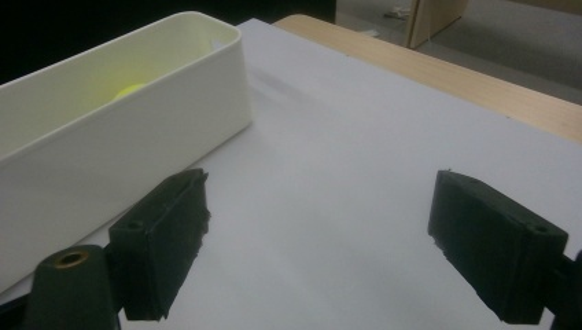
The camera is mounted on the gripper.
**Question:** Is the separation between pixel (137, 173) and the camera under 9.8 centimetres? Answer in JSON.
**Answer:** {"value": false}

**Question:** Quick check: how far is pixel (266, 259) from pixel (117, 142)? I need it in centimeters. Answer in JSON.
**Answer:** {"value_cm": 13.8}

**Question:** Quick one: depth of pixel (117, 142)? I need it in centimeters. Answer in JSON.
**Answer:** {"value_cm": 21.5}

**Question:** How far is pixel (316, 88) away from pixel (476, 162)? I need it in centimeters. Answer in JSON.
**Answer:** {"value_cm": 18.5}

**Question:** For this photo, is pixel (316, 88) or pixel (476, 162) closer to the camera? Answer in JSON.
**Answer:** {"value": "pixel (476, 162)"}

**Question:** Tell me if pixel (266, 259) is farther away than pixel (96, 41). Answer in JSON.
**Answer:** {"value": false}

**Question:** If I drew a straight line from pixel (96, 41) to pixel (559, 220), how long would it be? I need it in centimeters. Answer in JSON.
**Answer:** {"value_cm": 124.4}

